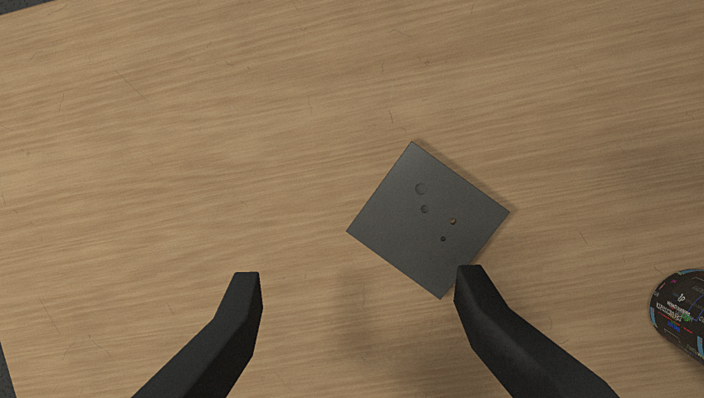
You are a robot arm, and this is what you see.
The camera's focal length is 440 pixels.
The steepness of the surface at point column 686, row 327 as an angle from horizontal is 90°.
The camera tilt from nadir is 9°.
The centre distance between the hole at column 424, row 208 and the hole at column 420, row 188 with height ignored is 1.7 centimetres.
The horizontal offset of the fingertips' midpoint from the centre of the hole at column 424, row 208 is 3.9 centimetres.
